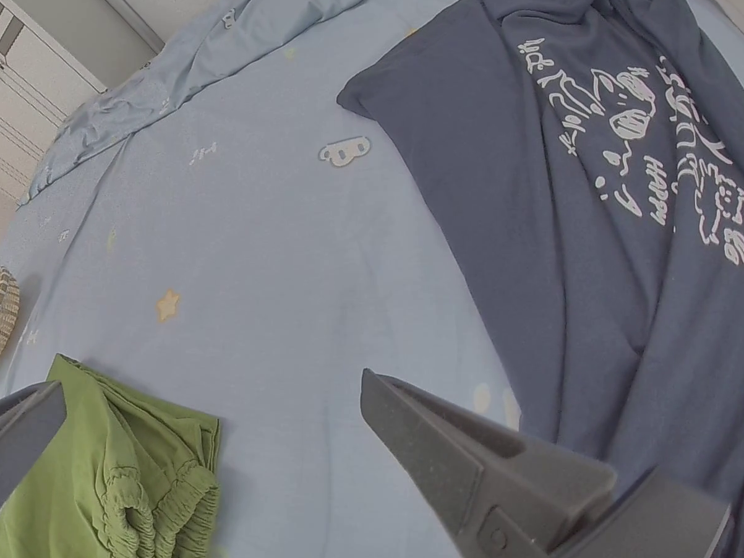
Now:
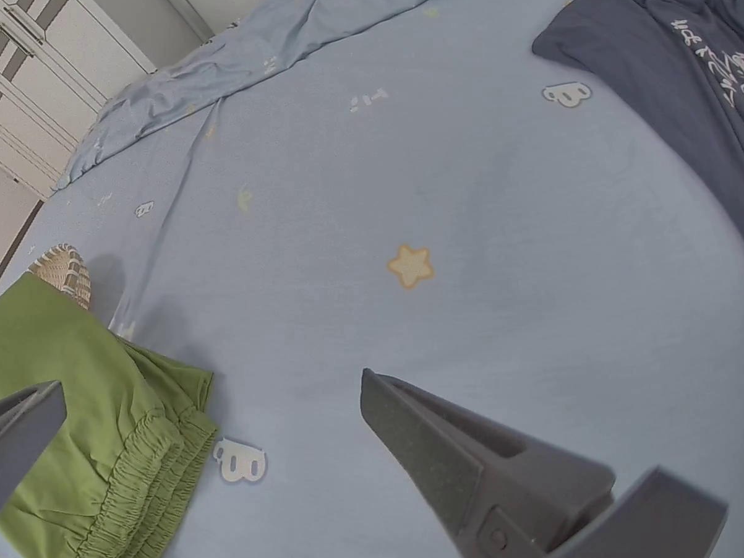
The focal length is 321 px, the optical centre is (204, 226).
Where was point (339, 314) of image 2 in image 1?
[124, 335]
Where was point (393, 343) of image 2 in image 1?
[141, 360]
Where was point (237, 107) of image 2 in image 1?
[136, 145]
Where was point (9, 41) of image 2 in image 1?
out of view
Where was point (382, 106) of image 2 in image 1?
[208, 160]
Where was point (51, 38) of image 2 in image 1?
[11, 62]
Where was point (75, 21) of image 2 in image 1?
[31, 48]
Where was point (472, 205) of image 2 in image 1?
[217, 262]
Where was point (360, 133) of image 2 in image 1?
[186, 187]
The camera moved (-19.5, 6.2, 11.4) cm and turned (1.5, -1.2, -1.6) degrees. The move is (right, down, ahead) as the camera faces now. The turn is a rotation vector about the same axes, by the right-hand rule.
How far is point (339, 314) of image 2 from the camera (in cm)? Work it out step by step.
Match in image 1: (124, 335)
Lens distortion: too large to triangulate
Estimated depth ≈ 23.8 cm
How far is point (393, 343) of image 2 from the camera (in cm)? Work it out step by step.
Match in image 1: (141, 360)
Lens distortion: too large to triangulate
Estimated depth ≈ 19.8 cm
